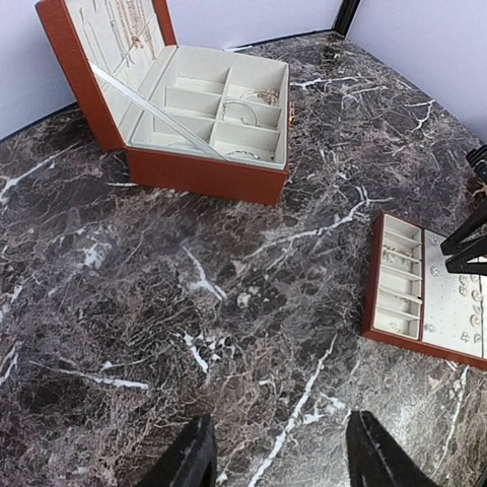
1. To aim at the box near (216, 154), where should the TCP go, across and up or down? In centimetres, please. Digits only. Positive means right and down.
[-6.2, -3.2]
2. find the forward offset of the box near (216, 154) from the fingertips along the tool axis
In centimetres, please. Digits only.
28.4
